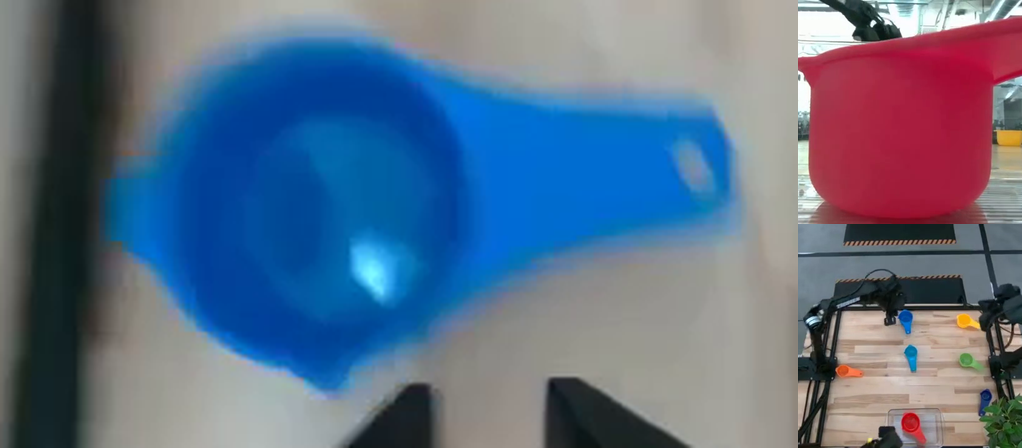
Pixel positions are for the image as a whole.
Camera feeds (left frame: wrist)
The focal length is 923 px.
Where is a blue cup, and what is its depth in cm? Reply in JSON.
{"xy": [311, 231], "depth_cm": 25.1}
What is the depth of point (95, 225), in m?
0.267
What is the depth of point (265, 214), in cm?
24.6
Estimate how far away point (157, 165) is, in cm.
22.0
